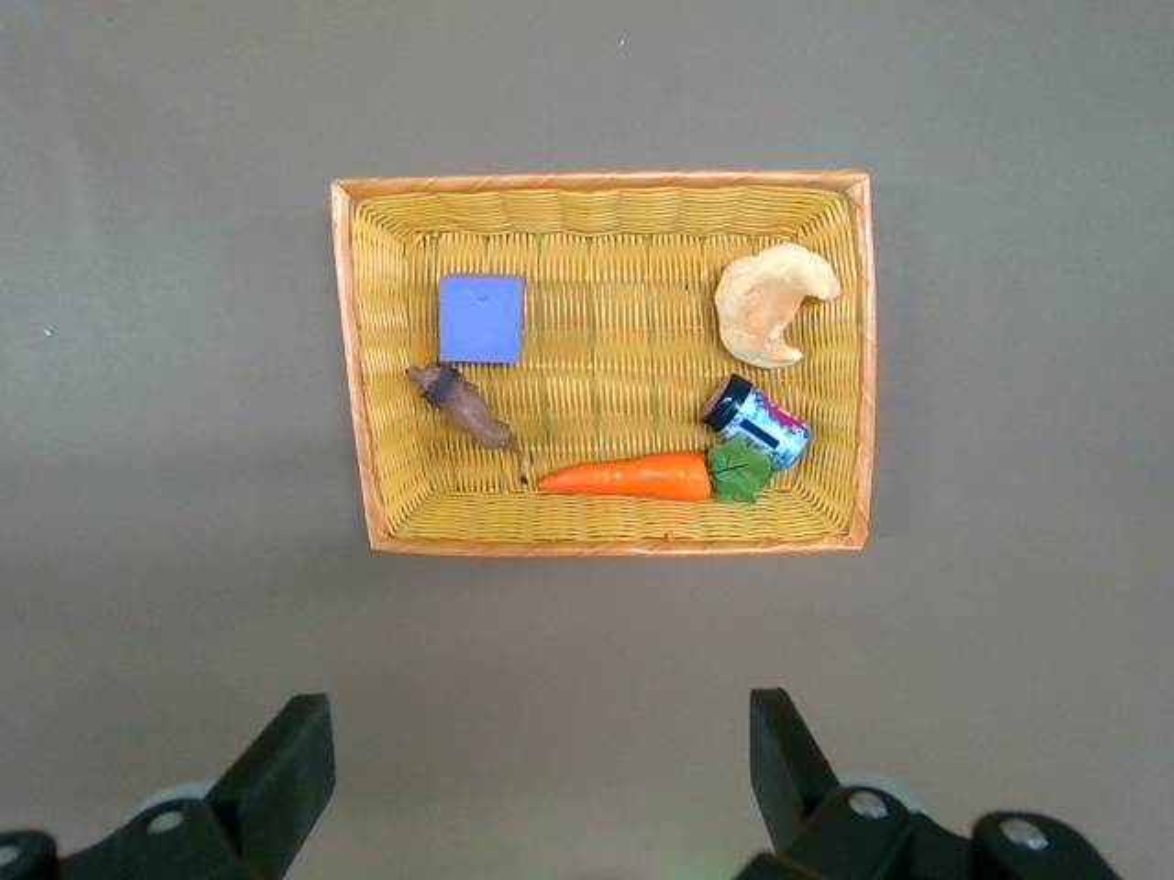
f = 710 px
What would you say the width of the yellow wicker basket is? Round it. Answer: approximately 39 cm
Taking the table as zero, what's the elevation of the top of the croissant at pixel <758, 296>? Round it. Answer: approximately 5 cm
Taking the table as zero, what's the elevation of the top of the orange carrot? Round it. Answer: approximately 3 cm
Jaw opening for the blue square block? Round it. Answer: approximately 6 cm
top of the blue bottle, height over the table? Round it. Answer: approximately 4 cm
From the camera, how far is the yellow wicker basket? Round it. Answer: approximately 59 cm
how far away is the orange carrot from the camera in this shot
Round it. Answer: approximately 57 cm
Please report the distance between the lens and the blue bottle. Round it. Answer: approximately 55 cm
